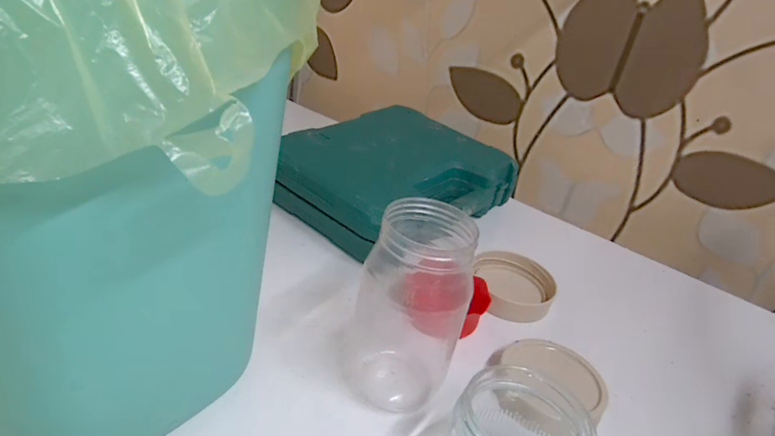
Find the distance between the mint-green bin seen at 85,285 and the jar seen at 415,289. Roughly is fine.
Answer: Roughly 19 cm.
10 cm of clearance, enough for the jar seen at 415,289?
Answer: Yes.
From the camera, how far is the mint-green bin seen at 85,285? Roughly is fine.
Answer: Roughly 25 cm.
